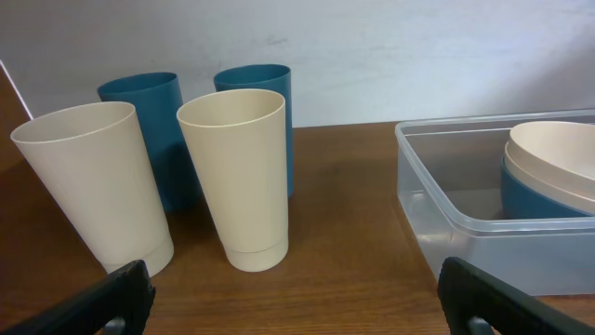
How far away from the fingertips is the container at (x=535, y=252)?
223 mm
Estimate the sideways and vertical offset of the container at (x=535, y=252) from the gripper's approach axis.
Right: 179 mm; down: 84 mm
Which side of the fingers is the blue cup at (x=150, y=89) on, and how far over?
Left: 160 mm
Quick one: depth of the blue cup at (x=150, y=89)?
324 mm
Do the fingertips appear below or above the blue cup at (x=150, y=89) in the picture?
Below
